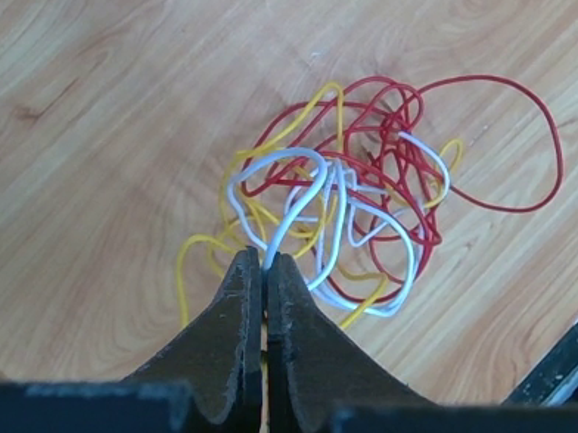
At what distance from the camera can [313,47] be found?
263 mm

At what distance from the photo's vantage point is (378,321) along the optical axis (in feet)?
0.978

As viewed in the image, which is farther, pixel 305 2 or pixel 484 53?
pixel 484 53

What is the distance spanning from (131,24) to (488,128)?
0.549 feet

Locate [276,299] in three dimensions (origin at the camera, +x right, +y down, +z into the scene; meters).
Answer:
(-0.002, 0.014, 0.111)

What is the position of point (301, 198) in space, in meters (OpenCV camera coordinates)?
(0.005, -0.008, 0.265)

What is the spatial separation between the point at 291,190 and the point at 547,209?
0.138 meters

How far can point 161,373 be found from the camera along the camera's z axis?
8.0cm

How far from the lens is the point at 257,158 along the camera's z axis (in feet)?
0.861

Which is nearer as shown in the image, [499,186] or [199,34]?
[199,34]

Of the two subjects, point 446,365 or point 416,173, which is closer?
point 416,173

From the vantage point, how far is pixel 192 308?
267 mm

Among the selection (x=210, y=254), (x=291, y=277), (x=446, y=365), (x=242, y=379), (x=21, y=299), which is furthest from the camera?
(x=446, y=365)

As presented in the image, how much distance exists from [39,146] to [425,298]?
18.4 cm

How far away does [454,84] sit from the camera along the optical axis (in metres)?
0.288

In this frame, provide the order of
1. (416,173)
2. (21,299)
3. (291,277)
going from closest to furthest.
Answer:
1. (291,277)
2. (21,299)
3. (416,173)

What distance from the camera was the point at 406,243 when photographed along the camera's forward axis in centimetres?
29.3

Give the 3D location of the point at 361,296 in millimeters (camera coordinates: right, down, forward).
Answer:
(33, 36, 293)

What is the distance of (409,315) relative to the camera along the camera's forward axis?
303 millimetres

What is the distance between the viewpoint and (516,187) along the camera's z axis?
1.017ft

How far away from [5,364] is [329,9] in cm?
19.2

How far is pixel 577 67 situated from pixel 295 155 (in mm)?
153

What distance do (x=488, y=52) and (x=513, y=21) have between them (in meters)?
0.019
